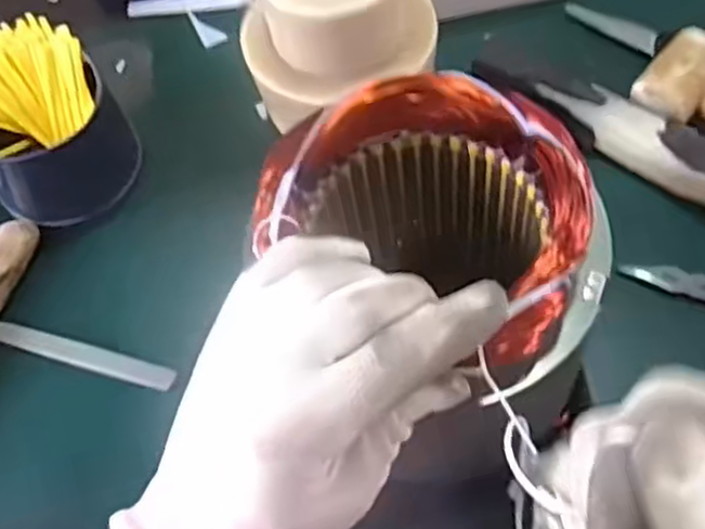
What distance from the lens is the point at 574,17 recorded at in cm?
58.4

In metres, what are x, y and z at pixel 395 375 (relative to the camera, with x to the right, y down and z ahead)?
(0.016, 0.037, 0.254)

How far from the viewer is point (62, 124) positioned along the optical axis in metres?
0.526

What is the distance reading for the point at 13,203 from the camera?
529 millimetres

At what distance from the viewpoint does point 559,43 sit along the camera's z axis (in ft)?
1.921

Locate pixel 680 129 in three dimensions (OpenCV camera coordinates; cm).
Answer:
(21.4, -8.7, 48.6)

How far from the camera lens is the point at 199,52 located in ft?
2.057

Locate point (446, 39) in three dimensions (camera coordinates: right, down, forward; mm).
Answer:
(77, -176, 609)

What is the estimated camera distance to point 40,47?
0.518m

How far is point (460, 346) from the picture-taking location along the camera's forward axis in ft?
0.866

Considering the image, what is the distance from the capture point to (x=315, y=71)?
442 millimetres

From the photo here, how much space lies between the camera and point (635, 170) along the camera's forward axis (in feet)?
1.645
